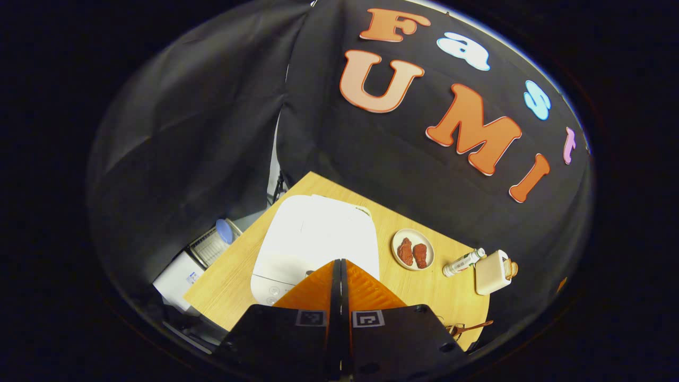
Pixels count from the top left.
[INFO] pixel 428,293 depth (from camera) (centimetres): 44.0
[INFO] pixel 222,159 observed depth (centimetres): 62.8
[INFO] pixel 455,290 vs pixel 263,184 nearer camera: pixel 455,290
[INFO] pixel 209,153 → pixel 422,244 length (centimetres): 97.2
